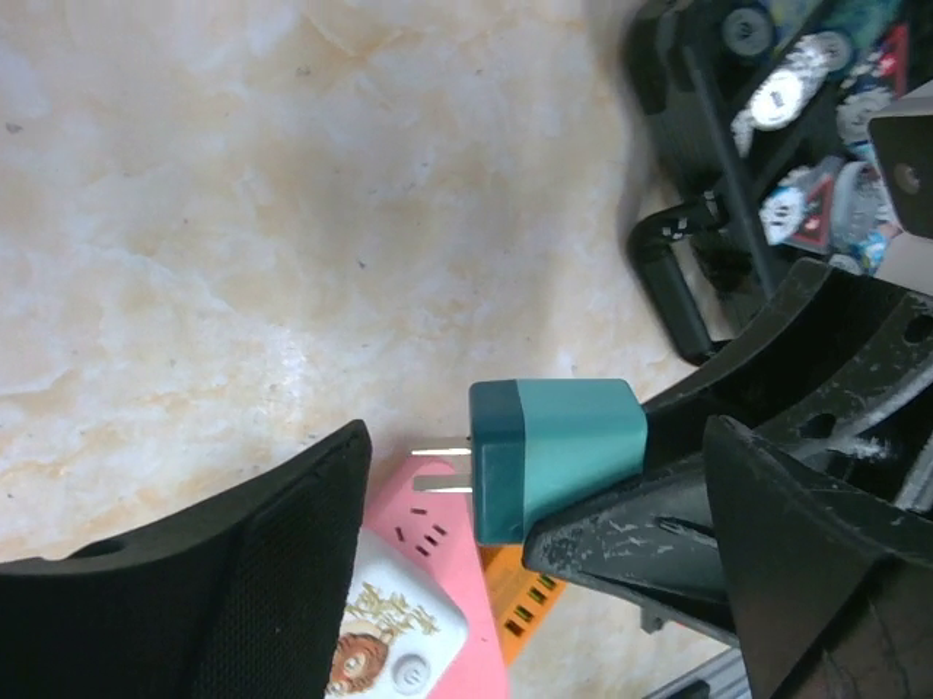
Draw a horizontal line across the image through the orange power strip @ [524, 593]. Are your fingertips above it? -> Yes.
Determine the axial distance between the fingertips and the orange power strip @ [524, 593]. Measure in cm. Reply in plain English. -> Along the tool axis, the orange power strip @ [524, 593] sits beyond the tool tip by 4.4 cm.
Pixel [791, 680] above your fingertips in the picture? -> No.
